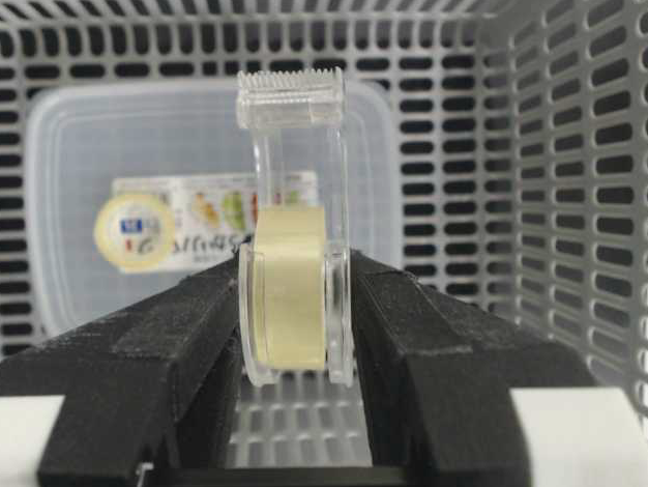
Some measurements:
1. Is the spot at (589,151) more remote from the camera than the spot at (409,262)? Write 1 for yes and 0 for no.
0
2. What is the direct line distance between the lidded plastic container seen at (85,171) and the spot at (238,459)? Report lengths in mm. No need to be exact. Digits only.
191
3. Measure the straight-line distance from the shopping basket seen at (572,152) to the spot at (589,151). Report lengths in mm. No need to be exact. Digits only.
17
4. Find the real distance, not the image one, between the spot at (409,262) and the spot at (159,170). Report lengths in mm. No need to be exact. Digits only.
188
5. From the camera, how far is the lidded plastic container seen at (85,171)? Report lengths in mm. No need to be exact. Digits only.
365
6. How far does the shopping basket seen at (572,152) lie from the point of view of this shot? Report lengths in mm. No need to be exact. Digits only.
382
